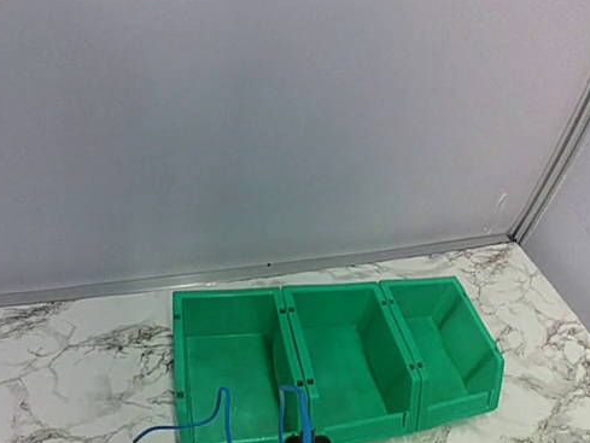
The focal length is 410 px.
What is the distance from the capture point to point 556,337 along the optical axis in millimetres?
558

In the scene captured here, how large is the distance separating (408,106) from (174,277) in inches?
15.26

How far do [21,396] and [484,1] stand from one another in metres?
0.72

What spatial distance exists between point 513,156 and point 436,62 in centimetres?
27.6

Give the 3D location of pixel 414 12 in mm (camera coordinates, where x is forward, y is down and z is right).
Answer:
(412, -240, 135)

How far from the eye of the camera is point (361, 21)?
404mm

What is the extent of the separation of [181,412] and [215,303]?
0.14 meters

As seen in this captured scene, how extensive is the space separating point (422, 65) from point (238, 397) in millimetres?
449

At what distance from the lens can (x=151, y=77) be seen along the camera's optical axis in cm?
37.4

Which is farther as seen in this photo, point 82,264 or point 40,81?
point 82,264

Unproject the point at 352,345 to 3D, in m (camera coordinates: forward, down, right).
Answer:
(0.495, 0.157, 0.073)

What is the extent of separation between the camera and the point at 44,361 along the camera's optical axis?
0.40 meters

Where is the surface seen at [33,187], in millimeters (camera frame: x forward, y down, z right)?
(397, -41, -297)

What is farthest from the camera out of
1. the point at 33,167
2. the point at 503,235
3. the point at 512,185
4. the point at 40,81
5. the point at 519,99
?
the point at 503,235

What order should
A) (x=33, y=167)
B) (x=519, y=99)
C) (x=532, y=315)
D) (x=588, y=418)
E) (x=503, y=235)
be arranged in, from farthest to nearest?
(x=503, y=235)
(x=532, y=315)
(x=519, y=99)
(x=588, y=418)
(x=33, y=167)

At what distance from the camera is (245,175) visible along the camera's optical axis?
0.49 metres

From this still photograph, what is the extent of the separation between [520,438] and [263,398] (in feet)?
1.09

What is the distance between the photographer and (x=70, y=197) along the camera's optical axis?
1.388 feet

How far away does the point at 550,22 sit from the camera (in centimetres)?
46.9

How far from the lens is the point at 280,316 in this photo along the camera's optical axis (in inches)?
16.58

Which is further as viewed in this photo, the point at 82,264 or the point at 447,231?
the point at 447,231

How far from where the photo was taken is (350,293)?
474 mm

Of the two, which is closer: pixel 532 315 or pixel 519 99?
pixel 519 99
